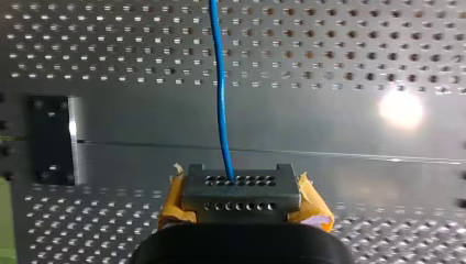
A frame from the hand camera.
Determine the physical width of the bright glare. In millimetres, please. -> 45
